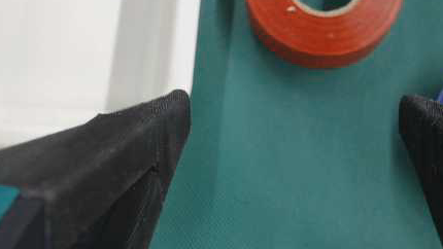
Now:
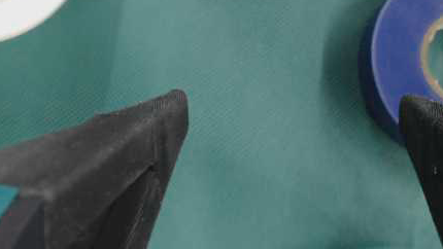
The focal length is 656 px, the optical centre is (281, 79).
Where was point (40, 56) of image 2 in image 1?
hidden
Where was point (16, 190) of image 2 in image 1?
on the gripper
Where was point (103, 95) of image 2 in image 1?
[210, 191]
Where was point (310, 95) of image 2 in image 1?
[383, 178]
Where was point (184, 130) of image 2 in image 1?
moved
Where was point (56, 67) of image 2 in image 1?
hidden
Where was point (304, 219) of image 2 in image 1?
out of view
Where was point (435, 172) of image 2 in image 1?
on the gripper
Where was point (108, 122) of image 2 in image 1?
on the gripper
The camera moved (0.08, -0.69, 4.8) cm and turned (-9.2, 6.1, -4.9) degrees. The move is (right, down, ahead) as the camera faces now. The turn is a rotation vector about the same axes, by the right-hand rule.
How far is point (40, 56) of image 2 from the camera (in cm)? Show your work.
Same point in image 1: hidden, so can't triangulate
Depth ≈ 23.6 cm
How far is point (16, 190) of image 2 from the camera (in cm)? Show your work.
Same point in image 1: it moves with the camera, so can't triangulate
Depth ≈ 9.5 cm
